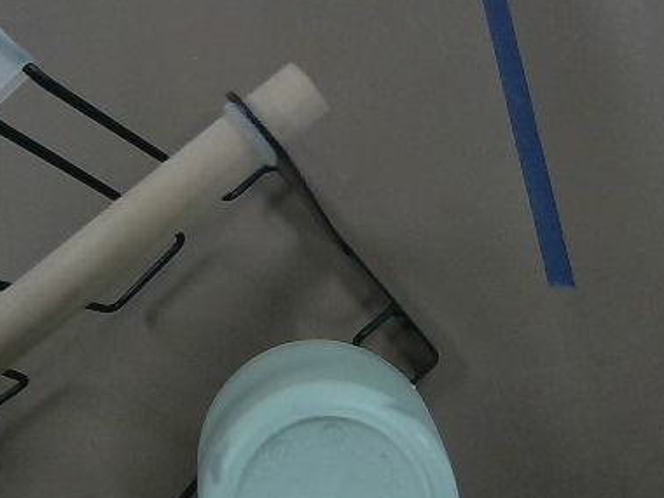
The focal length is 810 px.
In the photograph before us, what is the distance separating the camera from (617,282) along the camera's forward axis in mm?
336

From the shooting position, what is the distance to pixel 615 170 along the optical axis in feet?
1.12

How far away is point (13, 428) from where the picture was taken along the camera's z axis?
13.56 inches

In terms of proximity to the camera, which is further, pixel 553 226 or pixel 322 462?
pixel 553 226

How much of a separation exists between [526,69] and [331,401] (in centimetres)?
21.5

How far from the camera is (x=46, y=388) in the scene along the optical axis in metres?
0.35

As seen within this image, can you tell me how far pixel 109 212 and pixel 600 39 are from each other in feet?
0.83

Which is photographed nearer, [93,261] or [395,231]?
[93,261]

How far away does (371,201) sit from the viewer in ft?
1.14

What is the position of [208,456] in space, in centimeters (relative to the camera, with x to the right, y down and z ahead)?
(-2.8, 4.8, 18.8)

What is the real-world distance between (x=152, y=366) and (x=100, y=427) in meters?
0.03

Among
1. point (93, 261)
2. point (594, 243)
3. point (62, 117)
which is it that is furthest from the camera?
point (62, 117)

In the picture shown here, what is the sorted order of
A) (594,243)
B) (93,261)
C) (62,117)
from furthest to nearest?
(62,117) > (594,243) > (93,261)

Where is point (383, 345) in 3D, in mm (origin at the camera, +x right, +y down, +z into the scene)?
(21, 39, 338)

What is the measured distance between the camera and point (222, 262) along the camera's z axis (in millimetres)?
347

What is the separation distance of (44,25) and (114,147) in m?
0.07

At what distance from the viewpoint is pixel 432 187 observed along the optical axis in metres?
0.35

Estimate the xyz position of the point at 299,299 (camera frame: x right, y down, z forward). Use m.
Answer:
(-0.014, 0.021, 0.343)

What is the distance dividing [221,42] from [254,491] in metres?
0.23

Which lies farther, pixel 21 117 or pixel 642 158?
pixel 21 117

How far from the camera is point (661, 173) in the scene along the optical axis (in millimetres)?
340

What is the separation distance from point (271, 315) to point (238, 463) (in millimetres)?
161

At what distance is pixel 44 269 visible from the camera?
166 mm
